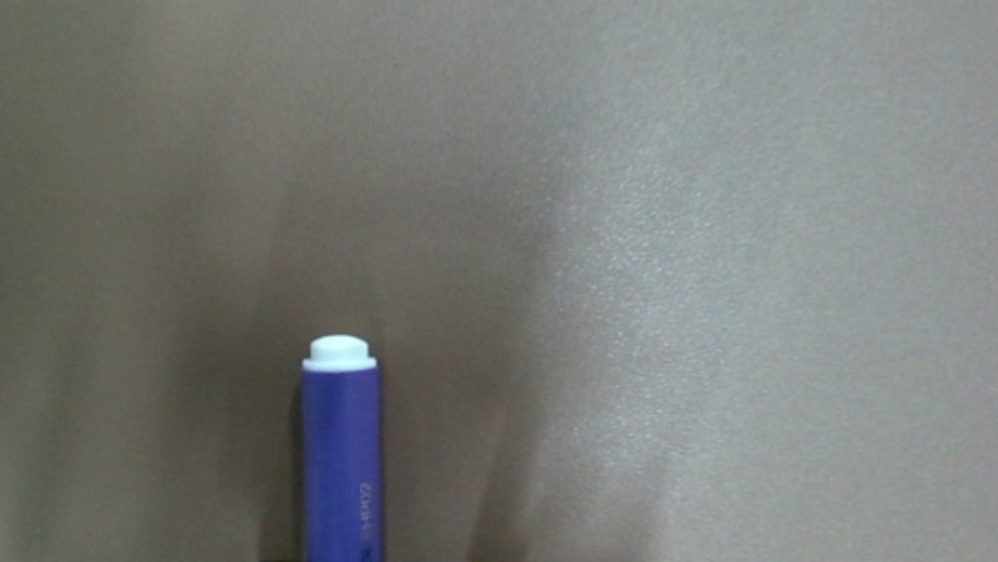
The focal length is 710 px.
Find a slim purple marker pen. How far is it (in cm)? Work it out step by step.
Location: (340, 375)
Edges: (307, 552), (381, 550)
Size in pixels = sqrt((381 - 307)^2 + (552 - 550)^2) = 74 px
Physical size ≈ 1.5 cm
Depth = focal length * physical size / size in pixels = 710 * 1.5 / 74 = 14.4 cm
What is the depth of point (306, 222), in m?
0.148
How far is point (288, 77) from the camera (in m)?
0.146
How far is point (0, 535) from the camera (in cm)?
15.7
